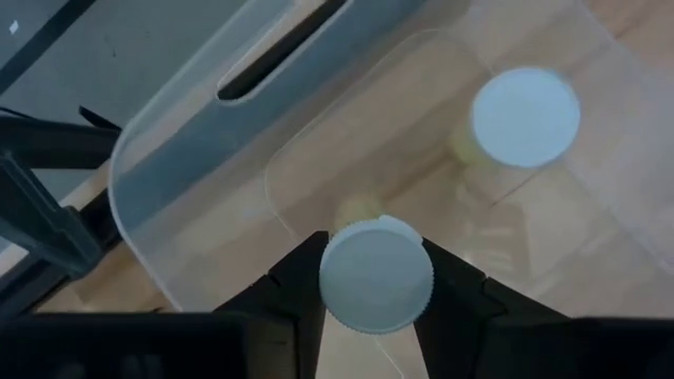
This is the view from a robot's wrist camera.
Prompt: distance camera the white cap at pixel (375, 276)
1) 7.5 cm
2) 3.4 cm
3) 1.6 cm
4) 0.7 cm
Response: 1) 7.5 cm

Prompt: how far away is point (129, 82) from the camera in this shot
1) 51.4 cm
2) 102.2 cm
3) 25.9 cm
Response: 2) 102.2 cm

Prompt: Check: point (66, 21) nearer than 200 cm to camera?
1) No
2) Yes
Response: 2) Yes

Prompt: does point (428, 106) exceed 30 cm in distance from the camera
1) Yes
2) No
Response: 2) No

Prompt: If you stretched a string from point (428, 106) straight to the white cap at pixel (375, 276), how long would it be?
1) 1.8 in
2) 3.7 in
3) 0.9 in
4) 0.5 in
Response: 2) 3.7 in

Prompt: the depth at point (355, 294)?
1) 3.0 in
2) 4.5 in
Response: 1) 3.0 in

